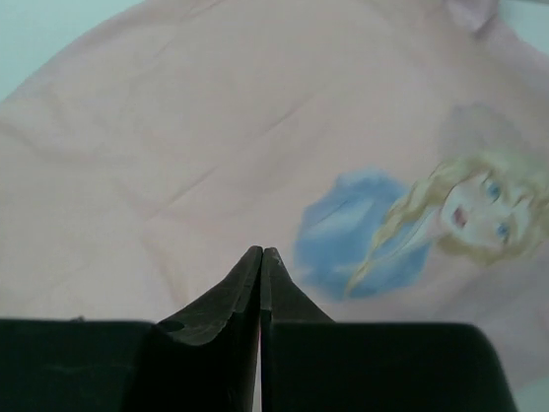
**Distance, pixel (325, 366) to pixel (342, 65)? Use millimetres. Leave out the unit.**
372

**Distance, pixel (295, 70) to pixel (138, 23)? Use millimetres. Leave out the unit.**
196

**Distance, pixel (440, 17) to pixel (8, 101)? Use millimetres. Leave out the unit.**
478

